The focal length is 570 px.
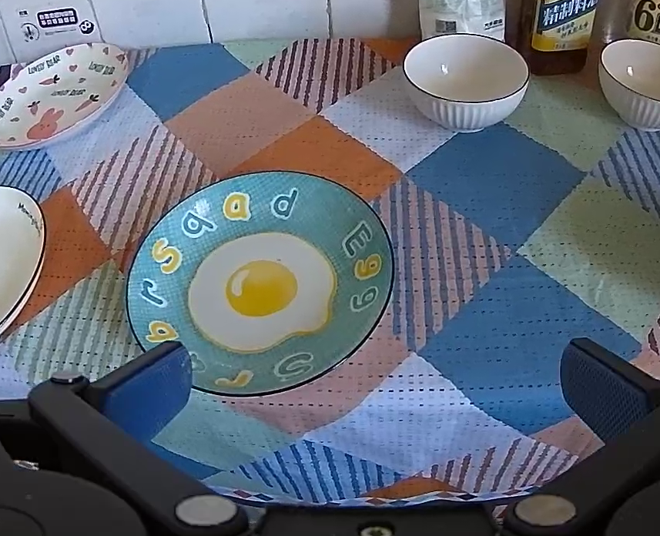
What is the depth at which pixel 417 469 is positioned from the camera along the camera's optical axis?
429 millimetres

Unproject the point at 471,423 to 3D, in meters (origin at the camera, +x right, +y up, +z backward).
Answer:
(0.098, -0.111, -0.385)

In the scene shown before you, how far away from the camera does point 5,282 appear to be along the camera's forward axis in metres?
0.45

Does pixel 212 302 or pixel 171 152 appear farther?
pixel 171 152

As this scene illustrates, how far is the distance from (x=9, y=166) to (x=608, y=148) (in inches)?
25.19

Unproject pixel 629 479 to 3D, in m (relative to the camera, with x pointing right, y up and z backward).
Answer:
(0.036, -0.027, -0.060)

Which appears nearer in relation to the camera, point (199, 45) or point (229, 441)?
point (229, 441)

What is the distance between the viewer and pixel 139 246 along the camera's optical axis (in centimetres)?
43.2

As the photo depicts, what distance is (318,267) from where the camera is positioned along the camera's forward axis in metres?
0.44

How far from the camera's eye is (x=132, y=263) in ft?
1.38

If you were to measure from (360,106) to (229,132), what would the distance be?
13.6cm

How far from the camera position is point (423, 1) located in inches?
22.43

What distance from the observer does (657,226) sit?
0.44m

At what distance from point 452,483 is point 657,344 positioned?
0.20 m

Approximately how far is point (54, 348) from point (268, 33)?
44.7 centimetres

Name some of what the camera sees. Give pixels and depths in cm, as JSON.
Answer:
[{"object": "fried-egg design", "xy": [260, 283], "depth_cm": 43.4}]

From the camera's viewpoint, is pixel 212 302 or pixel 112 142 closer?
pixel 212 302

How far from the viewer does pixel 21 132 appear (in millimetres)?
595
